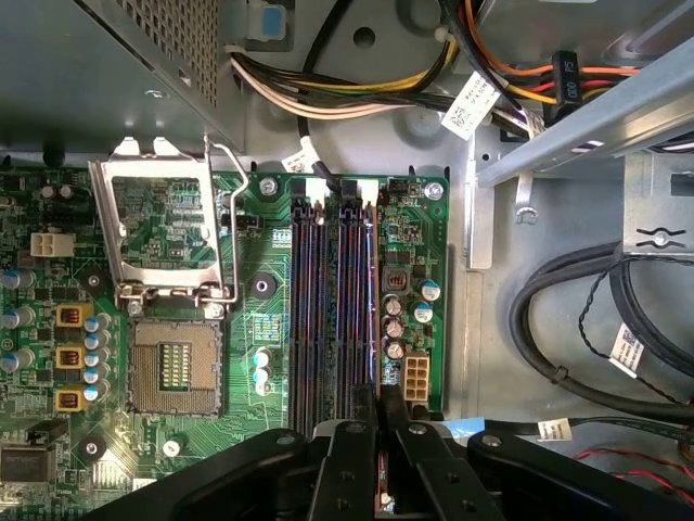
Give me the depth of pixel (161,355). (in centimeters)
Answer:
19cm.
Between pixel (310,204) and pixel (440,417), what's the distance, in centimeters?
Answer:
11cm.
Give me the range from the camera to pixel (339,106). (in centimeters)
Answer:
19cm.
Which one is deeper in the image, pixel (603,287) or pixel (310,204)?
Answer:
Pixel (603,287).
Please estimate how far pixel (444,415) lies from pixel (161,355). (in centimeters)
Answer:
13cm.
